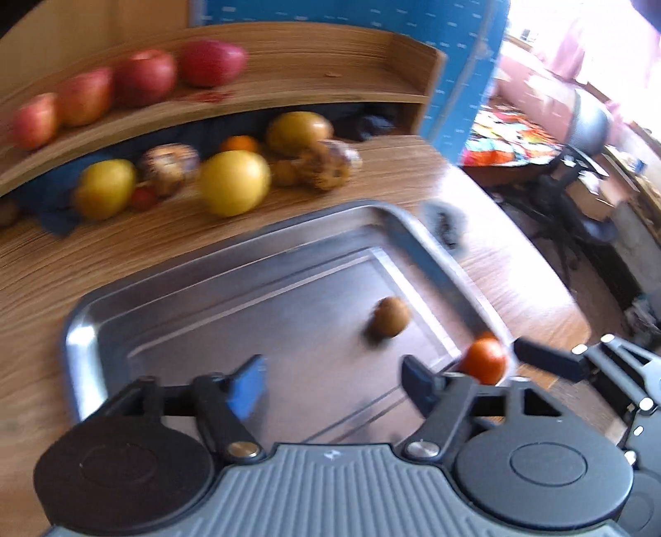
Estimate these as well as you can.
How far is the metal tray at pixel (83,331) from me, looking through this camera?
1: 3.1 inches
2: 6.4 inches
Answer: 2
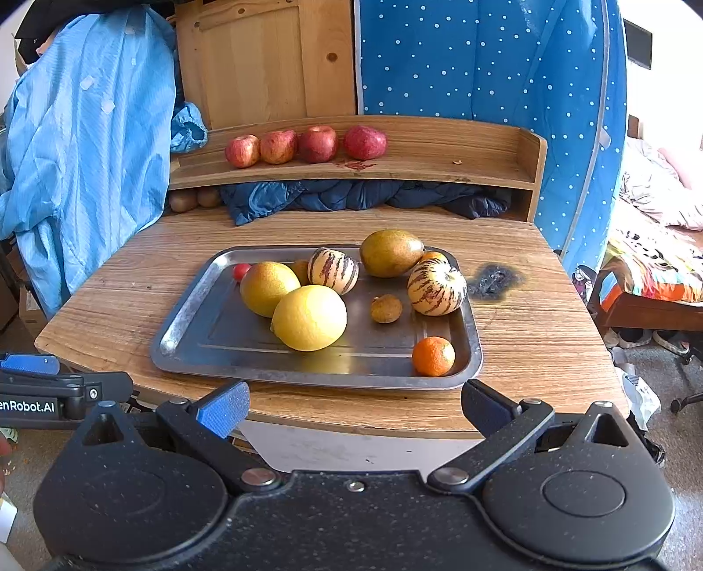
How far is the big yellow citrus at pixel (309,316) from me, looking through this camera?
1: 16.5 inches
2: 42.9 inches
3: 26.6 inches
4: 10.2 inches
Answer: 4
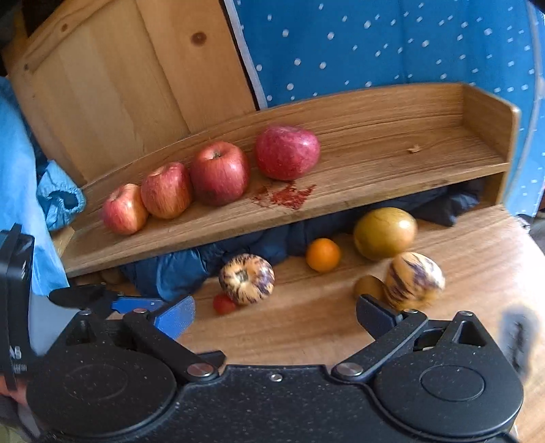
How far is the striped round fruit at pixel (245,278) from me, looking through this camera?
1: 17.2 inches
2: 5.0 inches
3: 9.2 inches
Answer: 3
